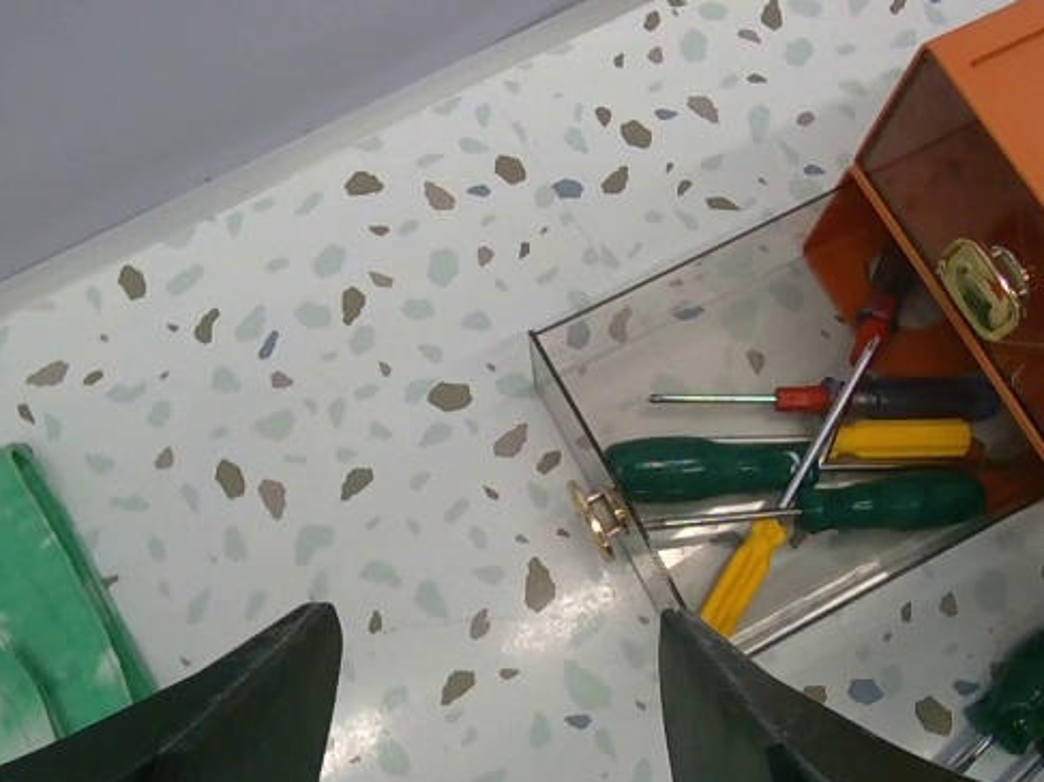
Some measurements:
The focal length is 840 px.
Let me know the length of the brass knob at pixel [985, 277]. Answer: 0.039 m
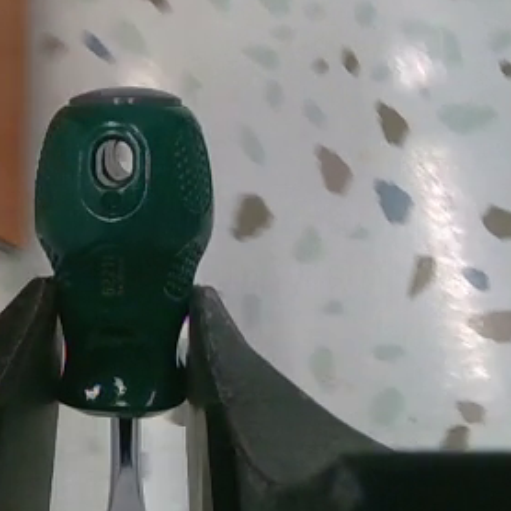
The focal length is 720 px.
Let me know the length of the stubby green handle at pixel [122, 190]. Answer: 0.057 m
